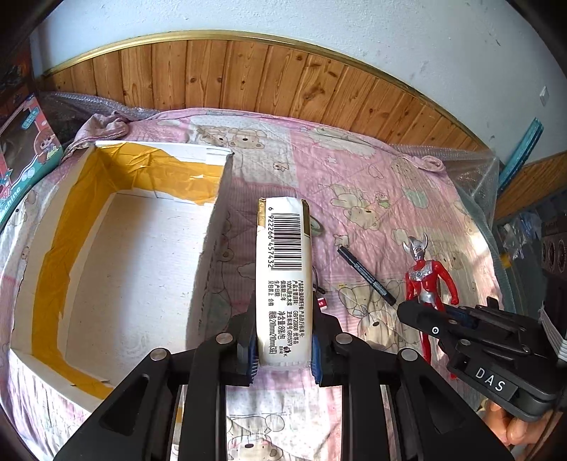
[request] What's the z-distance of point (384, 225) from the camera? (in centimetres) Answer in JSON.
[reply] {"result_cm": 41.9}
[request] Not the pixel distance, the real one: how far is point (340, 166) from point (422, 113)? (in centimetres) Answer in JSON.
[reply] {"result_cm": 35.9}
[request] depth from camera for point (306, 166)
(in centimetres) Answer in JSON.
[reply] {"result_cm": 44.9}
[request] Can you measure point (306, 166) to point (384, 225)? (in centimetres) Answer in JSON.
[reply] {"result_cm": 20.8}
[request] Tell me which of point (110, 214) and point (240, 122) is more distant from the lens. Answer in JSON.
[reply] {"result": "point (240, 122)"}
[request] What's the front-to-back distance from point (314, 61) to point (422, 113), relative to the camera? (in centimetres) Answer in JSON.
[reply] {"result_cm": 10.3}
